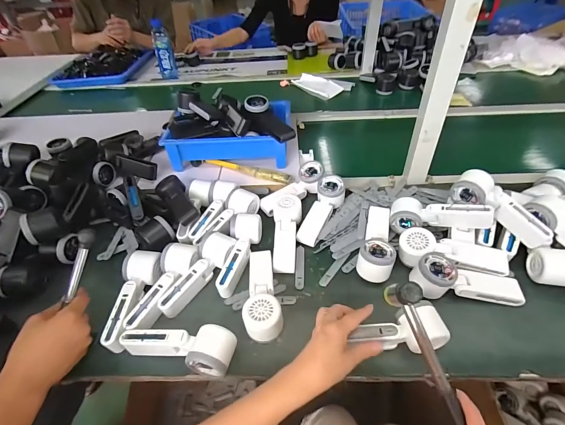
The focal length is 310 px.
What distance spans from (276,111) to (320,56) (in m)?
0.752

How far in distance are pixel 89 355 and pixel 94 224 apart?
0.308 m

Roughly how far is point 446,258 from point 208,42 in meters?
1.426

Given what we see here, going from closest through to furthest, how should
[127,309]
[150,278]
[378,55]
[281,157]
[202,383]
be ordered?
1. [127,309]
2. [150,278]
3. [281,157]
4. [202,383]
5. [378,55]

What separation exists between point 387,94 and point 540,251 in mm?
765

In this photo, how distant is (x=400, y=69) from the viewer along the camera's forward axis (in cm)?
115.3

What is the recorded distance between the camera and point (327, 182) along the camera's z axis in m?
0.654

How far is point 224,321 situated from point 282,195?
299mm

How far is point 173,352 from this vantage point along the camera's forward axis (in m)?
0.452

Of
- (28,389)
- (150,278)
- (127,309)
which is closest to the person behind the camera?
(28,389)

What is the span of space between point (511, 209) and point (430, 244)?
0.156 metres

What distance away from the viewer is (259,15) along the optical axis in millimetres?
1583

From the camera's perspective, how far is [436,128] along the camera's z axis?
23.65 inches

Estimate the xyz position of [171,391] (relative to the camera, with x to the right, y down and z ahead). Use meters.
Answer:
(-0.367, 0.592, 1.013)

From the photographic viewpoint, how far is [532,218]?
0.506m

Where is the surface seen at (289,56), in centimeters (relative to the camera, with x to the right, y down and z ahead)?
(3.1, -73.7, 144.6)

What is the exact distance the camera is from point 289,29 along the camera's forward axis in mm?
1647

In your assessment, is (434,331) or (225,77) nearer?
(434,331)

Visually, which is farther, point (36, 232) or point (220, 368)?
point (36, 232)

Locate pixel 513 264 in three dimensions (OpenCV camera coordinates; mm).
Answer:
(406, 91, 537)

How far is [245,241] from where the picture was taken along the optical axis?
0.566 m

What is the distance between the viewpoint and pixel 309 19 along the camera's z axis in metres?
1.610

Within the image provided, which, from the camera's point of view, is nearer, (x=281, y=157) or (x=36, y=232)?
(x=36, y=232)
